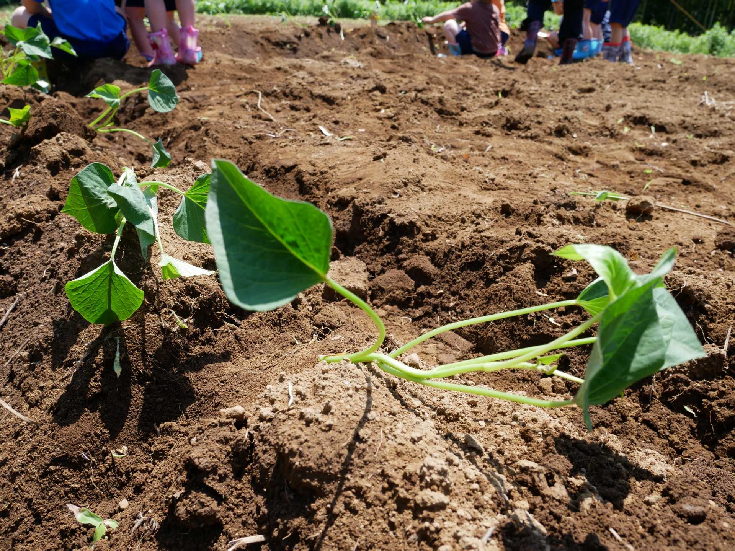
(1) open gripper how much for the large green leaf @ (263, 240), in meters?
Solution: 0.089
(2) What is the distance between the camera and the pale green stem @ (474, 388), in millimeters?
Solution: 470
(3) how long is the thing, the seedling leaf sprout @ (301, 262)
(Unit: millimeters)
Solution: 287
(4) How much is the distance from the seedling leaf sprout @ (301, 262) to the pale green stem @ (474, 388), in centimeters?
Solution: 13.4
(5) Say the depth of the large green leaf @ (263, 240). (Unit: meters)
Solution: 0.435
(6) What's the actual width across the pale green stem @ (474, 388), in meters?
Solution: 0.004
